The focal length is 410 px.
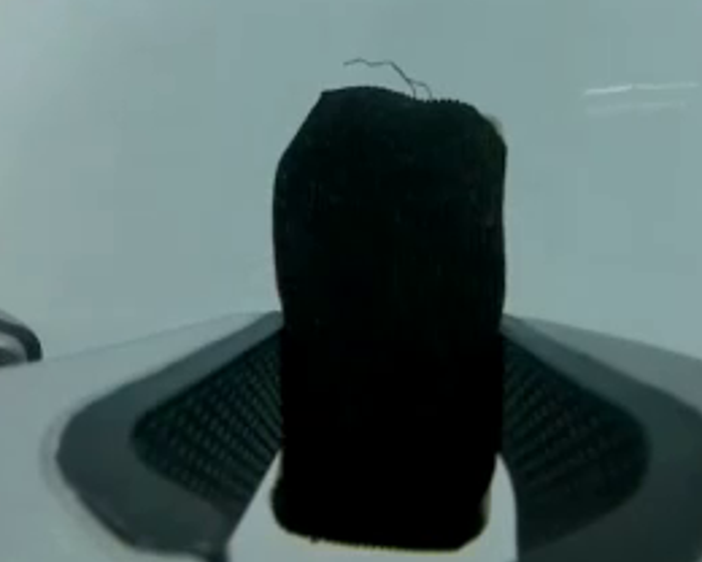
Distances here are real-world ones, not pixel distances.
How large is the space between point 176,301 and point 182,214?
0.069 metres

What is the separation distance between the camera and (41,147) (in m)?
0.437

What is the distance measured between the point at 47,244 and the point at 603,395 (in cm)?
51.8

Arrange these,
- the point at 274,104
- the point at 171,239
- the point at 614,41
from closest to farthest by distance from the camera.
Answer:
the point at 614,41 < the point at 274,104 < the point at 171,239

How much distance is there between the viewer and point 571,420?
0.240 ft

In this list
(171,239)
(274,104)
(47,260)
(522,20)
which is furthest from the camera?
(47,260)

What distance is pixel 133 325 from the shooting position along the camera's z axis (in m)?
0.356

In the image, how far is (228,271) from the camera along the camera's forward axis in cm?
31.5

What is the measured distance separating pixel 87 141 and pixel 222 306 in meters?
0.257

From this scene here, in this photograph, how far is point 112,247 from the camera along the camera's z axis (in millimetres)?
370

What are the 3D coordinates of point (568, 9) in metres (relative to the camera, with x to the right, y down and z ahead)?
(0.148, -0.174, 0.207)

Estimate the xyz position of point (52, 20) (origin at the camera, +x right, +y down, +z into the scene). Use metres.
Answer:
(-0.466, -0.337, 0.463)

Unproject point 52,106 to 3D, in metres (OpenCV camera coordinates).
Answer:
(-0.385, -0.184, 0.435)

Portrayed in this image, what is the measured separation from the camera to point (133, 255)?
35.7 cm

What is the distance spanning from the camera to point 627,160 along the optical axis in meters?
0.204

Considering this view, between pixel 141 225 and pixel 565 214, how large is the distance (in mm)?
339

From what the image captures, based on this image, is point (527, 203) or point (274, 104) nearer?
point (527, 203)

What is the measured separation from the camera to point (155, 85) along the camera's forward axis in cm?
35.5

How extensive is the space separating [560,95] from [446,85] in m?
0.077

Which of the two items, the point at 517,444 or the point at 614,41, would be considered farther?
the point at 614,41

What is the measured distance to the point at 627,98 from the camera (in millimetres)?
200

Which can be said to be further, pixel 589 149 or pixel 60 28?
pixel 60 28

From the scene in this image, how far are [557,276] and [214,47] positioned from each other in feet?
1.114
